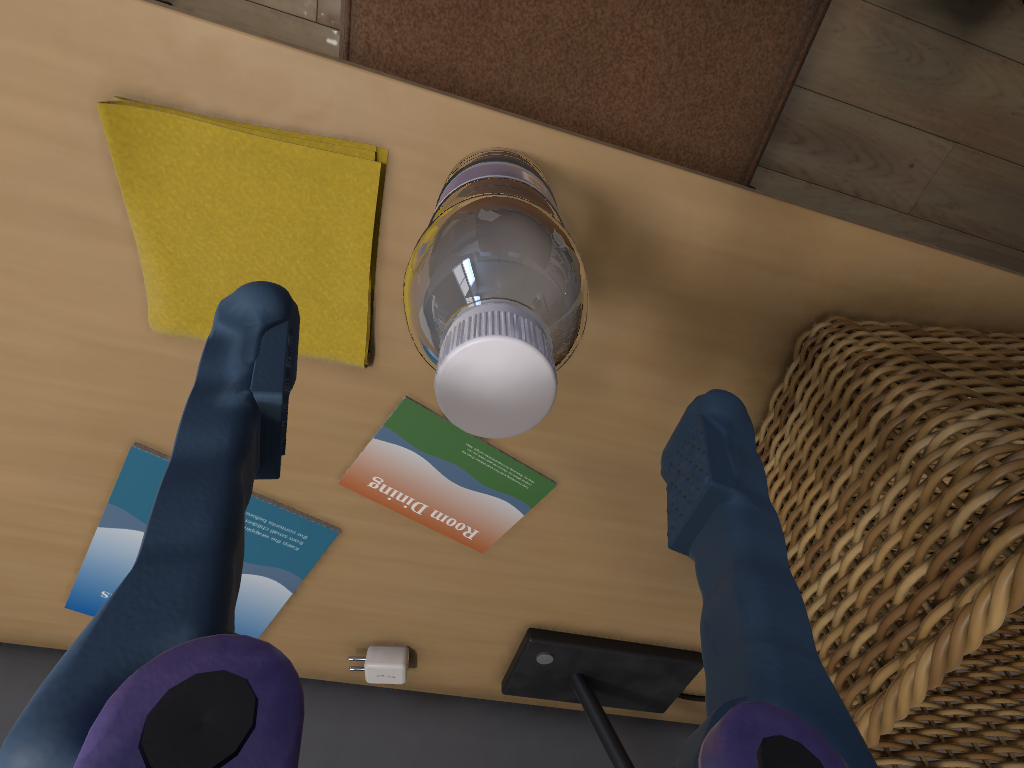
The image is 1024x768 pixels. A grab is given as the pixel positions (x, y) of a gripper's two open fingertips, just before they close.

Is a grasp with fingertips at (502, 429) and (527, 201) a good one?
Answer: Yes

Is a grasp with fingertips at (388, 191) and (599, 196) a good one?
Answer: No

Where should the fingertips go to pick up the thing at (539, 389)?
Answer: [[405, 331], [586, 330]]

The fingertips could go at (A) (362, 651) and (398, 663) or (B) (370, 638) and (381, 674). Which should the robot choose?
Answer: B

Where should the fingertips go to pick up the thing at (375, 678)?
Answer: [[345, 647], [413, 666]]

